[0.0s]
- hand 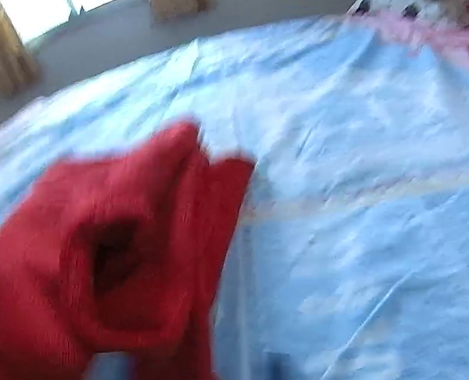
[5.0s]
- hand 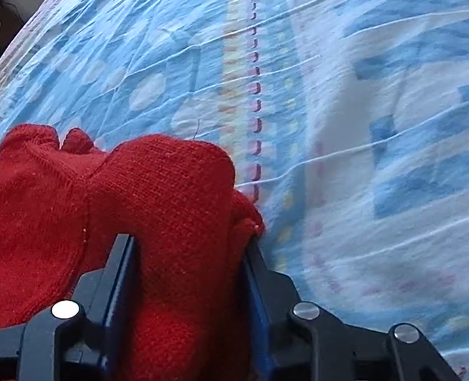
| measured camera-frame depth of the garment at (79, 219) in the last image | 127mm. |
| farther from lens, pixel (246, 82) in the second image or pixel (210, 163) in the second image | Pixel (246, 82) in the second image. |
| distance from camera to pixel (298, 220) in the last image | 120mm. |
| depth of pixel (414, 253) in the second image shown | 93mm. |
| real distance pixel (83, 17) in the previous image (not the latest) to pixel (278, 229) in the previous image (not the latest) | 2225mm. |
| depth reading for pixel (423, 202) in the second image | 98mm. |
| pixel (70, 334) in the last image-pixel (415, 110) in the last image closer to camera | Pixel (70, 334) in the last image. |
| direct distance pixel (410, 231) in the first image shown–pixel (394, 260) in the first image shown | 28mm. |
